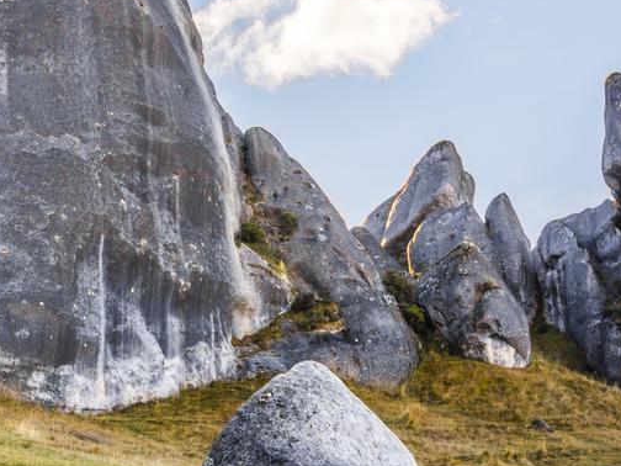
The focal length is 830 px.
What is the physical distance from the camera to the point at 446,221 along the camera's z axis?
51.9 m

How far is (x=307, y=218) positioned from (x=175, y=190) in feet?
33.5

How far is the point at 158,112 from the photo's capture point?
99.6 ft

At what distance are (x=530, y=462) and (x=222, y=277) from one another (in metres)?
12.8

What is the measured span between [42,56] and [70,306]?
8639mm

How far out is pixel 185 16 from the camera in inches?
1524

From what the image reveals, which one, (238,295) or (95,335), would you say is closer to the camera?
(95,335)

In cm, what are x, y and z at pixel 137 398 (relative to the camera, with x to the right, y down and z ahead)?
(-538, 522, 2676)

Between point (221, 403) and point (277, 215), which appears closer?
point (221, 403)

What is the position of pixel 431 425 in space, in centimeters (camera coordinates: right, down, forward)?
(467, 732, 3146)

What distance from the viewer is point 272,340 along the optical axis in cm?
3332

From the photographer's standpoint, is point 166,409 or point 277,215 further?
point 277,215

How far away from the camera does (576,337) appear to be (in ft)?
159

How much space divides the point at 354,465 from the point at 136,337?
21.1 m

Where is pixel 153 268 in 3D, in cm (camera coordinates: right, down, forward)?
(-516, 116, 2817)

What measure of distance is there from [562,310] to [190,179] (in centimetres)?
2863

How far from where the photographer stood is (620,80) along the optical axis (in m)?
50.3

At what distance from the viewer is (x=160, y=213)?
29.1 meters

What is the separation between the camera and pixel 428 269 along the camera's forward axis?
1846 inches

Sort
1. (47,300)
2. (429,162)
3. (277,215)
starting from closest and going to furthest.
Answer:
(47,300), (277,215), (429,162)

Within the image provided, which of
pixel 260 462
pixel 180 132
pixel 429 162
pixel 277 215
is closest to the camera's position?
pixel 260 462

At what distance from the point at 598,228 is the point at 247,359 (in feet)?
94.2

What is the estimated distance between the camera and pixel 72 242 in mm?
25998
